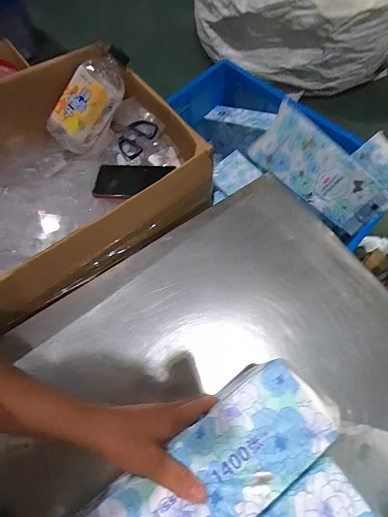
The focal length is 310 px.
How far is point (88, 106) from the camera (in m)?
0.61
